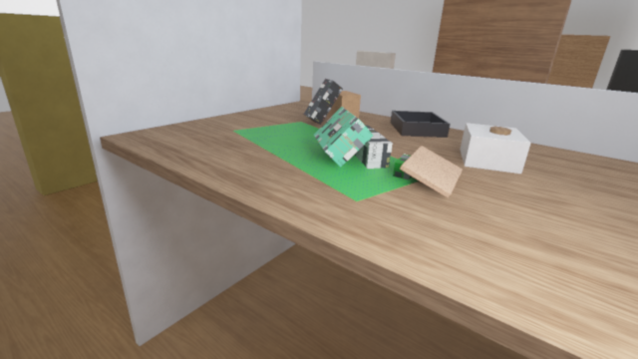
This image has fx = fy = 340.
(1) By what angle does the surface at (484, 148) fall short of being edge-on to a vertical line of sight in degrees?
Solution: 0 deg.
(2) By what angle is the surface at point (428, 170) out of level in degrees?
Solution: 21 deg.
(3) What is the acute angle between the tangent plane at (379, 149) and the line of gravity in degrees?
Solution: 1 deg.
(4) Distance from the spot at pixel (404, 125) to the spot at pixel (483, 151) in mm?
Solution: 244 mm.
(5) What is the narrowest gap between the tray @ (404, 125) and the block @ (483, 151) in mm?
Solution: 98 mm.
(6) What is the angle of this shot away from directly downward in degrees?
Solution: 67 deg.
